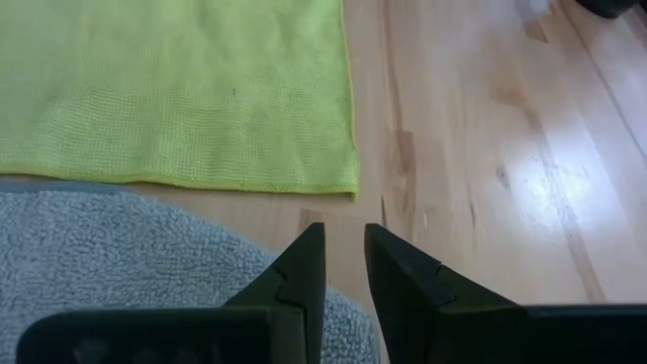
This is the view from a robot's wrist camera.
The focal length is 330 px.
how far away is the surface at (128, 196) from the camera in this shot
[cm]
About 14.7 centimeters
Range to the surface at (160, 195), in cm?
About 15.5 centimeters
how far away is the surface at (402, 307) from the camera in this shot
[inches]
About 2.8 inches
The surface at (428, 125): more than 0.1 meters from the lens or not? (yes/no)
Yes
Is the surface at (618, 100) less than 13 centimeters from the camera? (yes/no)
No
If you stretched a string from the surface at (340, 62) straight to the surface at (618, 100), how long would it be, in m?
About 0.262 meters
